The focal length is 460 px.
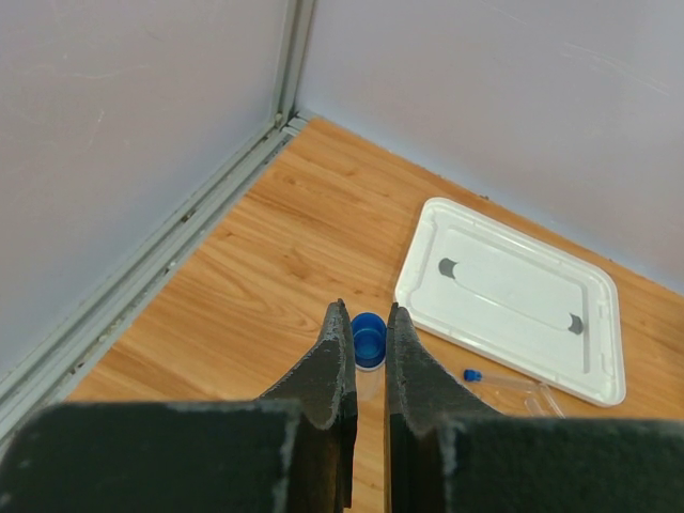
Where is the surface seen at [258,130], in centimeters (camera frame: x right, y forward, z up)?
(-12.2, 69.3, 18.5)

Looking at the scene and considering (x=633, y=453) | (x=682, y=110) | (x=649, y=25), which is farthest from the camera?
(x=682, y=110)

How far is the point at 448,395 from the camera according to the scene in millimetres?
77

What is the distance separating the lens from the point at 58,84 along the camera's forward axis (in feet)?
1.111

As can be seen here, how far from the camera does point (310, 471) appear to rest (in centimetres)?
3.8

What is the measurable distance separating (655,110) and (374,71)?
36.5cm

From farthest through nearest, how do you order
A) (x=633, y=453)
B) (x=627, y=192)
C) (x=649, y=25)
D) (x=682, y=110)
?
(x=627, y=192) → (x=682, y=110) → (x=649, y=25) → (x=633, y=453)

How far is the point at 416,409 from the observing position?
0.071m

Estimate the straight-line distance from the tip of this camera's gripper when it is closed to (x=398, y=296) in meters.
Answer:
0.376

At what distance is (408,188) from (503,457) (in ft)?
2.109

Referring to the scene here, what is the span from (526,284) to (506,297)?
0.144 feet

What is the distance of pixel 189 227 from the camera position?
56.0 cm

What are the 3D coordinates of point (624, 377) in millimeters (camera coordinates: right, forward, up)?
(349, 539, -150)

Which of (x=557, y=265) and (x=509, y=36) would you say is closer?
(x=509, y=36)

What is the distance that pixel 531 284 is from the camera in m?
0.593

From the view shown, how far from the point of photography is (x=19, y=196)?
1.163 feet

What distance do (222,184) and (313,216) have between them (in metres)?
0.134

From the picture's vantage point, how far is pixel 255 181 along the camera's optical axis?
595 millimetres

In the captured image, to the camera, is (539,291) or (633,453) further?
(539,291)

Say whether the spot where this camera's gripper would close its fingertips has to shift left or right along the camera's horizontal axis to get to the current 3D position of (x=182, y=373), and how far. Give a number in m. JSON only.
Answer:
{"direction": "left", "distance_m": 0.152}

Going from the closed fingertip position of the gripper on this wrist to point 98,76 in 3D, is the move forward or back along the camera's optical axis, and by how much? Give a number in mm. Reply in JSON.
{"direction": "forward", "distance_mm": 221}

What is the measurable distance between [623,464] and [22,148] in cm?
40.1

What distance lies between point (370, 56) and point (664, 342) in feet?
1.848

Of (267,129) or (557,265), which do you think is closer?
(557,265)

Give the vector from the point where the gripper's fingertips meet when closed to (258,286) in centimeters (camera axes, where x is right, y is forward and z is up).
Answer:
(-9.8, 34.8, -1.3)

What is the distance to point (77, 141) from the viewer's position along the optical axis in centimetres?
38.1

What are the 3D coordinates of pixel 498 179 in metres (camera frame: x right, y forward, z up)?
(0.236, 0.678, 0.116)
